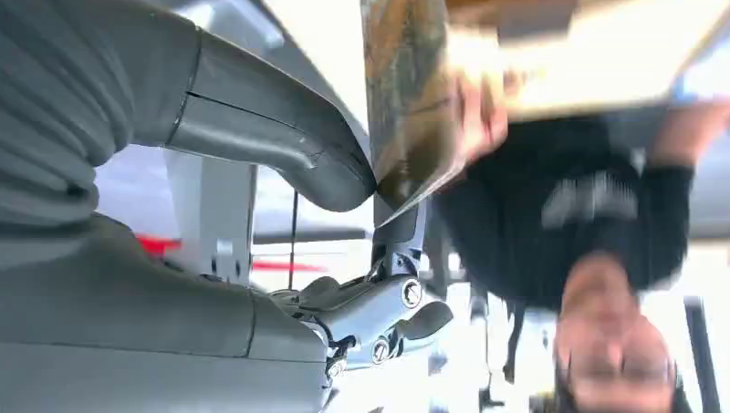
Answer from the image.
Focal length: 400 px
By my estimate, the spot at column 522, row 207 is 0.807 meters from the camera.
The Euclidean distance from the spot at column 323, row 36 to the spot at column 213, row 259 measures 1.009 meters.
Measured from the camera, the spot at column 323, row 36 is 0.415 meters away.
Of the spot at column 520, row 228 and the spot at column 213, row 259, the one farther from the camera is the spot at column 213, row 259.
A string stretched from the spot at column 520, row 228 to the spot at column 554, row 291 would measure 0.140 meters.
Of the spot at column 554, row 291 and the spot at column 257, row 36, the lower depth value goes to the spot at column 554, row 291.
